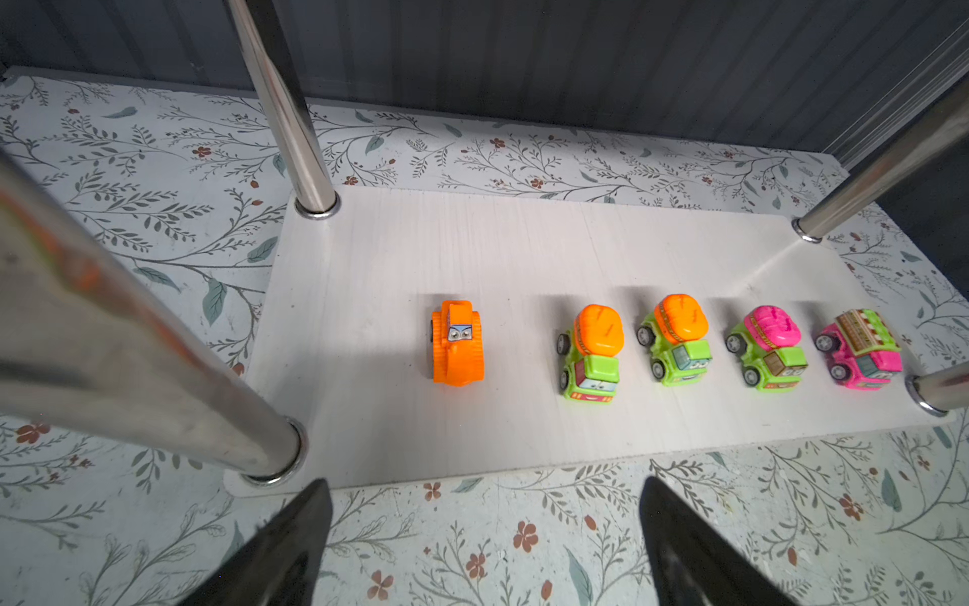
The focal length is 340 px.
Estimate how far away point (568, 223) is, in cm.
28.7
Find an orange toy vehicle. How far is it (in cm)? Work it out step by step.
Location: (455, 337)
Edges: (454, 301), (459, 385)
Size in the image = sqrt((459 - 454)**2 + (385 - 301)**2) = 84 px
Real size ~ 4.5 cm
Distance = focal length * real size / size in the image = 340 * 4.5 / 84 = 18.2 cm
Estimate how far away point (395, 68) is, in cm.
42.4
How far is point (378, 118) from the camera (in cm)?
40.9
